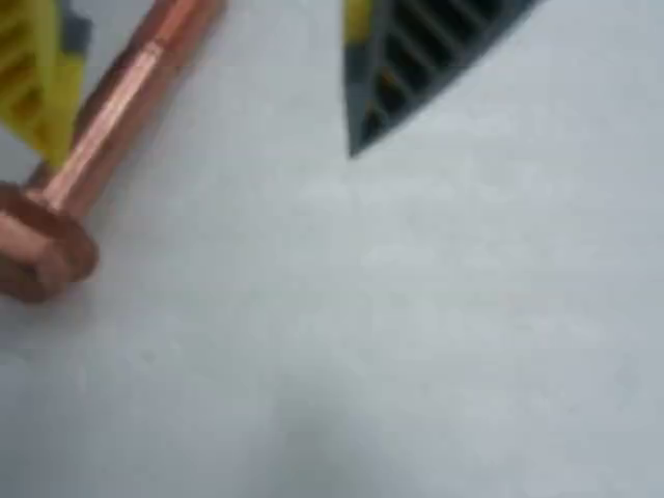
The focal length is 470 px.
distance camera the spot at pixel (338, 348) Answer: 18.3 centimeters.
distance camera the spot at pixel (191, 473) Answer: 20.4 centimeters.
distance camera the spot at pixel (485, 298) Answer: 17.7 centimeters.
